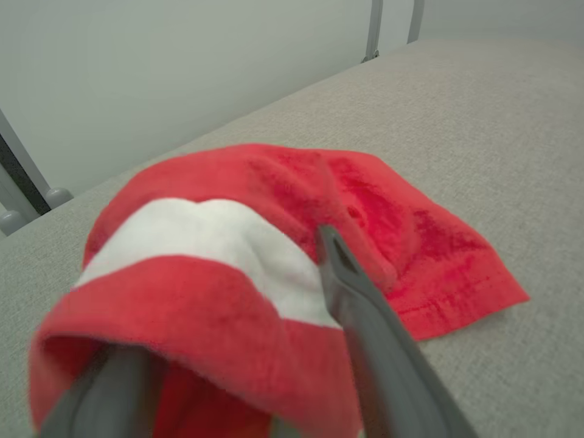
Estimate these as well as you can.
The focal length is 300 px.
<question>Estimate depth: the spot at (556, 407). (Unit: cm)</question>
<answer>13.9 centimeters</answer>
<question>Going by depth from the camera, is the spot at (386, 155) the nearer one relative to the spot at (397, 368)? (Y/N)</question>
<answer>N</answer>
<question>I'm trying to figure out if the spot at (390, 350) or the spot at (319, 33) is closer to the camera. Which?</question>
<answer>The spot at (390, 350)</answer>
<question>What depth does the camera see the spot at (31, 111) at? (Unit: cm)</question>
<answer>40.9 centimeters</answer>
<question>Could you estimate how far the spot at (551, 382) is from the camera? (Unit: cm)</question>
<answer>14.6 centimeters</answer>
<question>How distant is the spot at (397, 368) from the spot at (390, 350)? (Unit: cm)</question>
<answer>0.4 centimeters</answer>
